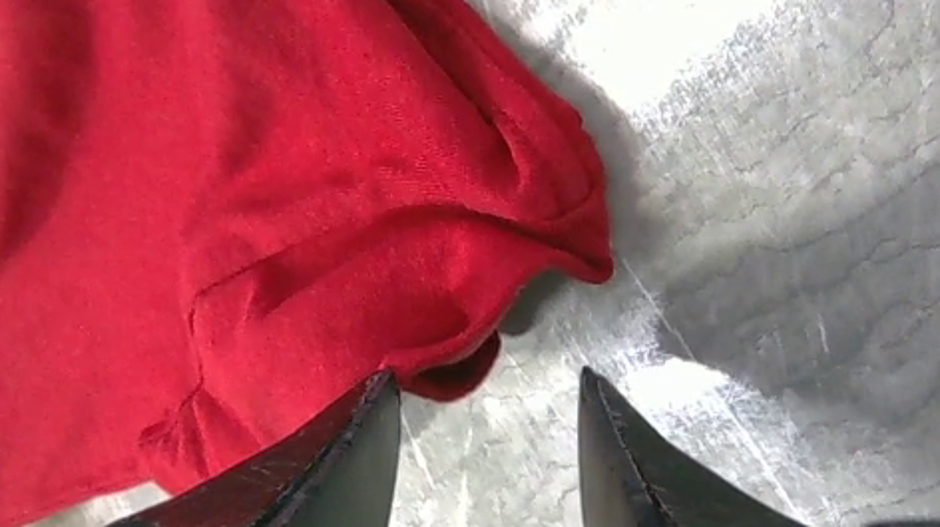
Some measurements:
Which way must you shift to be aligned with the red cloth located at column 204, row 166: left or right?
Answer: Left.
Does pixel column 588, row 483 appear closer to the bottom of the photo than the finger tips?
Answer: Yes.
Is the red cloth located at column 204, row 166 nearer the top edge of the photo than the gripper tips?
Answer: Yes.
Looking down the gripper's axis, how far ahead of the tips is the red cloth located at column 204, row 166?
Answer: About 6.7cm.
